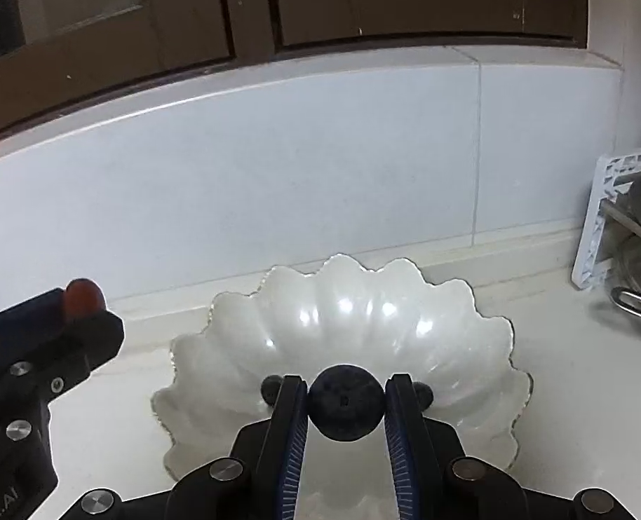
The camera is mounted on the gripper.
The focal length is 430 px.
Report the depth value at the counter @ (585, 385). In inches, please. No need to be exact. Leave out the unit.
13
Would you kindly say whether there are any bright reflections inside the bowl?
Yes, several bright highlights.
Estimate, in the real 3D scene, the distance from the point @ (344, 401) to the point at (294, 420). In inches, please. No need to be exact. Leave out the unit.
1
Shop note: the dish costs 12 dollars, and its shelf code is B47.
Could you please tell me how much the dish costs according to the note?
12 dollars.
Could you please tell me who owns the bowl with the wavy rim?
Sorry, the photo can't show that.
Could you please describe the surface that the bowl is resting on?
A pale, off-white countertop.
